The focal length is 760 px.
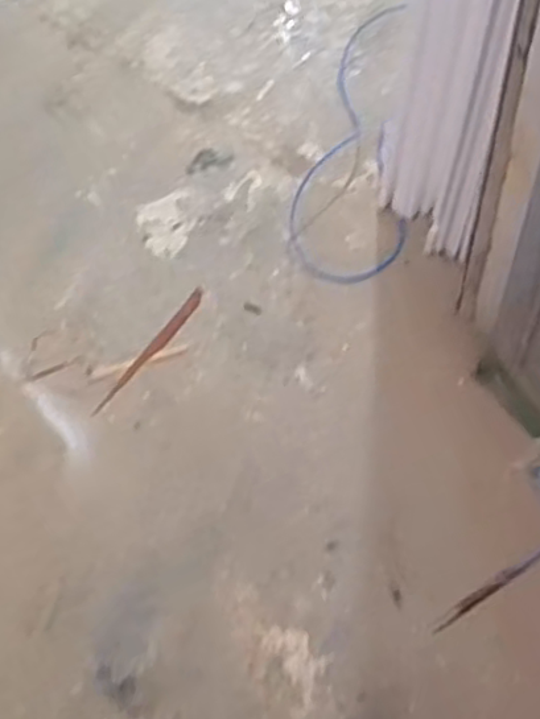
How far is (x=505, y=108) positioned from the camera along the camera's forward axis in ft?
4.55

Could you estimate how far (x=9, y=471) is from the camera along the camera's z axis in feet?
5.84

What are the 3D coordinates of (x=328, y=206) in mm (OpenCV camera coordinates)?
(159, -412, 2128)

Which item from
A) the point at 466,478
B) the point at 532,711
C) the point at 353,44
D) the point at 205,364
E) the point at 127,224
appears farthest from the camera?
the point at 353,44

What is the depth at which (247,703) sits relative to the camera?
1.47 m

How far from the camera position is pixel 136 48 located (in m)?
2.60

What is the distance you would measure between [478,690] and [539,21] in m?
1.19

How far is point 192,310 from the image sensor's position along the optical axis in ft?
6.56

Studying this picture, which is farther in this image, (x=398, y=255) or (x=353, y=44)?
(x=353, y=44)

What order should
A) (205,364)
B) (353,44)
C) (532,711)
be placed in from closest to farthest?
1. (532,711)
2. (205,364)
3. (353,44)

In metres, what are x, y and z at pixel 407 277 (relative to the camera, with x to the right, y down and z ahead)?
(0.345, -0.202, 1.937)

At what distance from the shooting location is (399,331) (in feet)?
6.14

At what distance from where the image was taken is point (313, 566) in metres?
1.63

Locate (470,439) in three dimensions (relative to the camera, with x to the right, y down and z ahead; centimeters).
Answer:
(46.2, 18.6, 173.6)

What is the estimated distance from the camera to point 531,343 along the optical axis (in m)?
1.51

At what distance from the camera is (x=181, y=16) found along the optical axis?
8.751ft

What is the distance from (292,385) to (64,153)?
106.6cm

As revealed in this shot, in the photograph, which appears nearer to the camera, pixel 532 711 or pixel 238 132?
pixel 532 711

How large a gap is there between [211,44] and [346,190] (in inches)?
32.12

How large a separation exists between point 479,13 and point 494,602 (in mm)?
1160

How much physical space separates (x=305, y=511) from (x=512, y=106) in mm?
913

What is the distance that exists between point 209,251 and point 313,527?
0.83 m

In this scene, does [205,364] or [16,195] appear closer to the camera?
[205,364]
